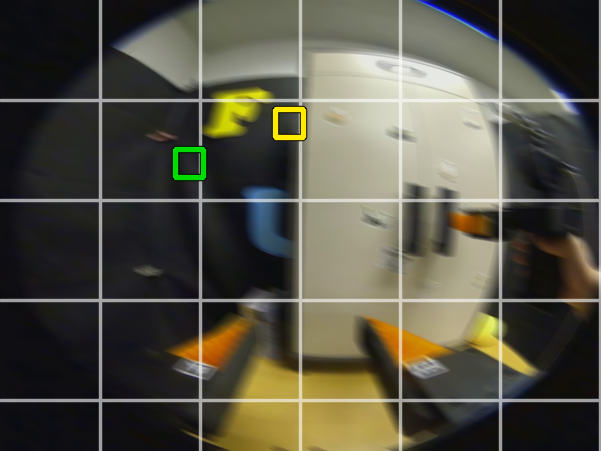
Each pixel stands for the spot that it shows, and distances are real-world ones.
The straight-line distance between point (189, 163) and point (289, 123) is 19.8 in.
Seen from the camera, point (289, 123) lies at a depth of 30.7 in.
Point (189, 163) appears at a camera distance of 31.2 in.
